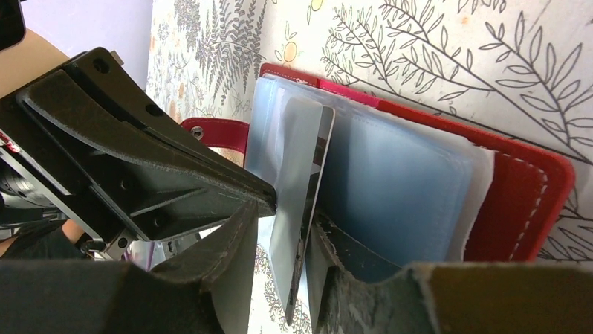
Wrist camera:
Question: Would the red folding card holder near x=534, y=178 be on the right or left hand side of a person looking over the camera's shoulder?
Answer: right

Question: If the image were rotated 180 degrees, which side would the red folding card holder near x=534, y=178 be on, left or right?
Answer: left

